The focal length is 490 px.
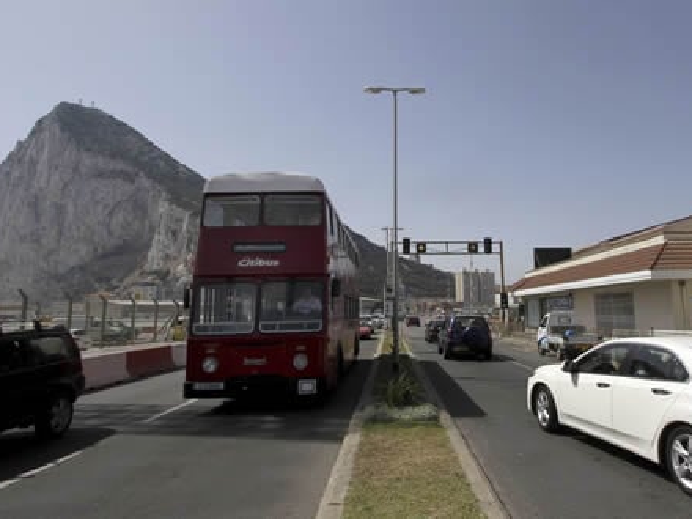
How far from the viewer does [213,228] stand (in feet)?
32.0

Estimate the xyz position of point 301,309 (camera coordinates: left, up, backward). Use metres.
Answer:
(0.82, -0.95, -9.55)

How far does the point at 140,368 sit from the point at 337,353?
822 cm

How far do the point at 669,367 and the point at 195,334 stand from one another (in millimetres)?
7687

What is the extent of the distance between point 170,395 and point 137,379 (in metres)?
4.17

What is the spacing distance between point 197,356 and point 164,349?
33.7 ft

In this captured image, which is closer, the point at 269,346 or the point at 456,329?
the point at 269,346

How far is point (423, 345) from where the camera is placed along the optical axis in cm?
3083

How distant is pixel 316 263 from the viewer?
9.59 m

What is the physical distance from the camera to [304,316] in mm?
9514

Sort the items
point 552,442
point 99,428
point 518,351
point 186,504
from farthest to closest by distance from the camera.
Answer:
point 518,351 → point 99,428 → point 552,442 → point 186,504

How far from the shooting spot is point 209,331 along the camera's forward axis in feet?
31.1

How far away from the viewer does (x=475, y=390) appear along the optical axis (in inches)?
449

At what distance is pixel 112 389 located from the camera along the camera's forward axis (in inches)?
553

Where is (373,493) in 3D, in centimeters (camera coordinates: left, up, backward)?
(-27, -216, -456)

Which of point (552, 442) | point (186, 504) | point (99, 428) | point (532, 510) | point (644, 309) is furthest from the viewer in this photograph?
point (644, 309)

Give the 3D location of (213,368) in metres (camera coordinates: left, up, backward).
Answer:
(2.36, -1.99, -9.31)

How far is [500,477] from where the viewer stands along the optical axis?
5.16 m

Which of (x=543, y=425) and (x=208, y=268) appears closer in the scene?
(x=543, y=425)

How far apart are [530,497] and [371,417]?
11.8 ft

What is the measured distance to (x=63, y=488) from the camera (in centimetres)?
567

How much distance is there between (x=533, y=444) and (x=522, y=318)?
114 ft
